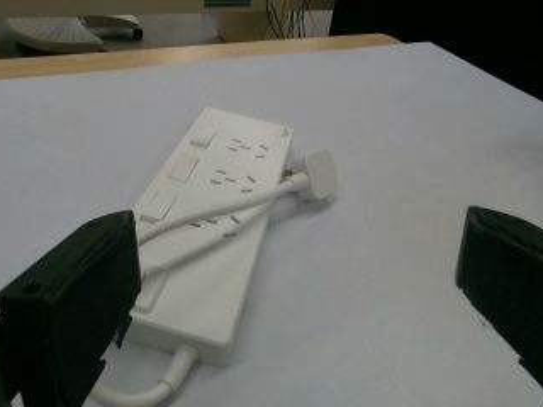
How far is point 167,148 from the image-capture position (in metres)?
0.325

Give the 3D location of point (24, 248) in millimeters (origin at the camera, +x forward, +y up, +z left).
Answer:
(227, -29, 157)

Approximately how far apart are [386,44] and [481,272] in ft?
2.285

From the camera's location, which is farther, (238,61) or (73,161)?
(238,61)

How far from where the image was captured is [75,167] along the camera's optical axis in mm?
287

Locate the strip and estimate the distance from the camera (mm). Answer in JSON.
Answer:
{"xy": [212, 211], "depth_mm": 213}

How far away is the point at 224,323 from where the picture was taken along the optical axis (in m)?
0.190

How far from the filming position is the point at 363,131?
0.404 metres

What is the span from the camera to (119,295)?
0.259 ft

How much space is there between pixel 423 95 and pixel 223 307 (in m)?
0.430

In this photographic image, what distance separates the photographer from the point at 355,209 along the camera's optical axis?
12.11 inches

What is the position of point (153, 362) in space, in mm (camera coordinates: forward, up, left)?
(191, -84, 62)

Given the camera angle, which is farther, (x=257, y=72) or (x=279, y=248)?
(x=257, y=72)

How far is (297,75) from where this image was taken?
481 mm

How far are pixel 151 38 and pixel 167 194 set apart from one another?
2.093 meters

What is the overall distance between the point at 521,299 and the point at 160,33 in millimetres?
2366

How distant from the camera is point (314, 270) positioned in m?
0.254

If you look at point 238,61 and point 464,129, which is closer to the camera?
point 464,129
